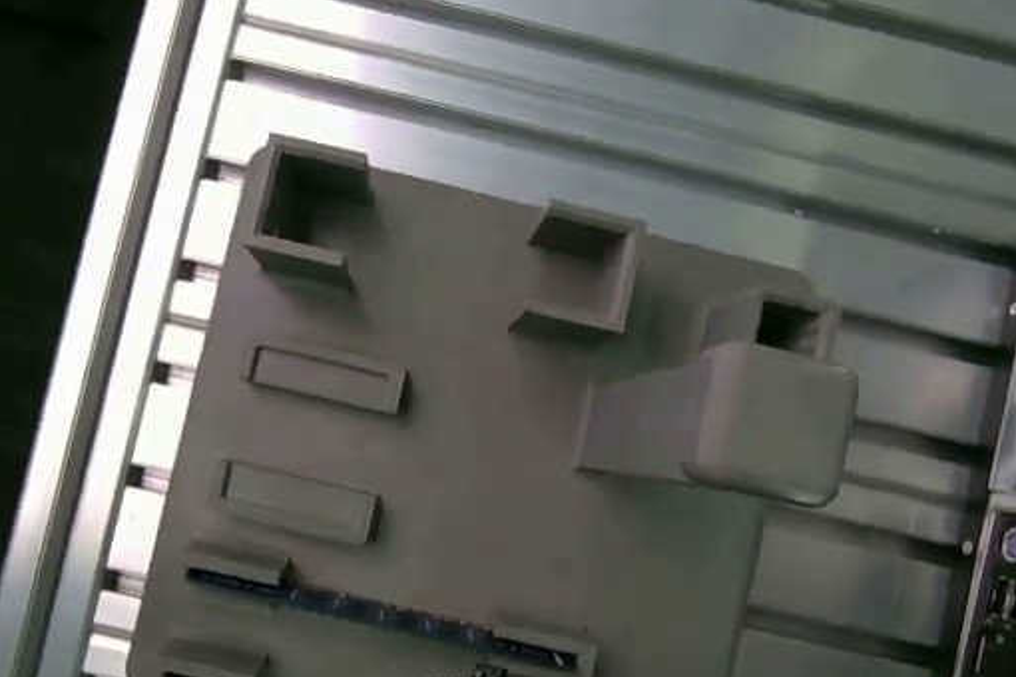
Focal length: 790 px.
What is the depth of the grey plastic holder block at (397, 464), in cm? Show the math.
Physical size ≈ 21.6 cm
Endpoints: (189, 416), (755, 549)
Apparent size = √((755 − 189)² + (549 − 416)²) = 581 px
Distance = focal length × physical size / apparent size = 790 × 21.6 / 581 = 29.4 cm
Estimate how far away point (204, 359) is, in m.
0.291
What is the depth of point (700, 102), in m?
0.304
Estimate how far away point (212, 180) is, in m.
0.304
